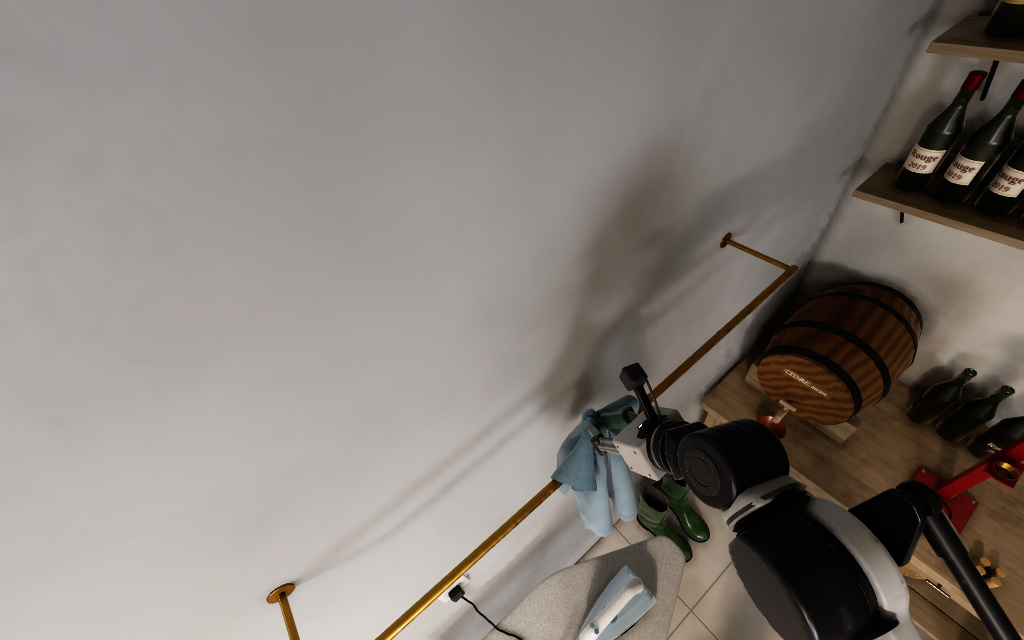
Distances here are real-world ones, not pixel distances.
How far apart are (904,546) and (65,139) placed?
2.131ft

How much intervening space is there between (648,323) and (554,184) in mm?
549

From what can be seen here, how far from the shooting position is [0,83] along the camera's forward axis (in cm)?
22.7

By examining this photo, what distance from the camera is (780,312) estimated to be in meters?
1.85

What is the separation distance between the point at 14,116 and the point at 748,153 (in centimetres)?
99.0

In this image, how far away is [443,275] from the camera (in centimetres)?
50.1

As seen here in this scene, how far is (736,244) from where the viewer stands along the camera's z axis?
970 millimetres

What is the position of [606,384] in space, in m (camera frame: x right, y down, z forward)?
(0.235, 0.160, 1.017)

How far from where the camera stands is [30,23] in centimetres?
22.3

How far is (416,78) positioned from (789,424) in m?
1.80

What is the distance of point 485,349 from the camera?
0.63m

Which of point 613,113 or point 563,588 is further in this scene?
point 563,588

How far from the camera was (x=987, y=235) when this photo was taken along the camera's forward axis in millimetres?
1039

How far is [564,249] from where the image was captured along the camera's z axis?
0.62 m

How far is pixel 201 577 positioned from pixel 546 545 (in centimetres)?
120.7

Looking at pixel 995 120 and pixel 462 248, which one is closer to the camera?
pixel 462 248

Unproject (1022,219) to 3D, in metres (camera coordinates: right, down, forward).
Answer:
(1.283, -0.252, 1.030)

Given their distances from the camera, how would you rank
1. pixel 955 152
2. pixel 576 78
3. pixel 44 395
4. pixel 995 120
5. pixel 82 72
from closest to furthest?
pixel 82 72
pixel 44 395
pixel 576 78
pixel 995 120
pixel 955 152

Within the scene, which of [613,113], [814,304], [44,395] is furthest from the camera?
[814,304]

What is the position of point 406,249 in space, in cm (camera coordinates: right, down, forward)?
(-11.5, -7.7, 44.8)

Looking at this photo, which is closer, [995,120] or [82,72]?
[82,72]

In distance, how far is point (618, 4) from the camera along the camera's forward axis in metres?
0.45

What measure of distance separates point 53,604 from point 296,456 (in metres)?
0.25
